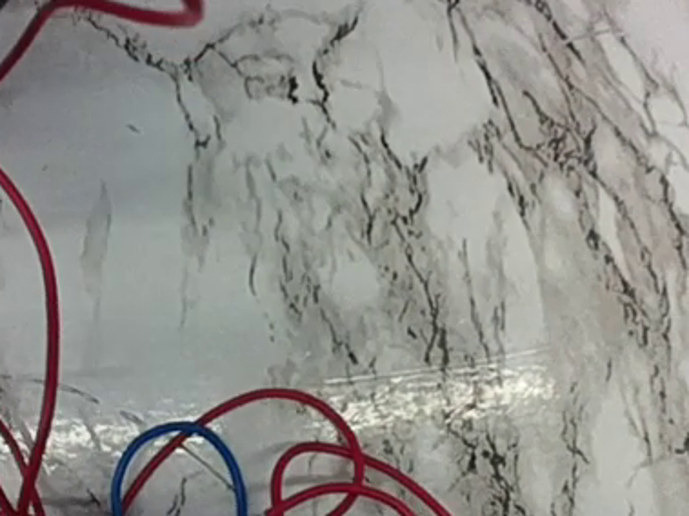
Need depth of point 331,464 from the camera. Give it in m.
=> 0.120 m
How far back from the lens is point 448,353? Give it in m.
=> 0.129 m
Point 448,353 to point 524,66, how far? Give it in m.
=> 0.074 m
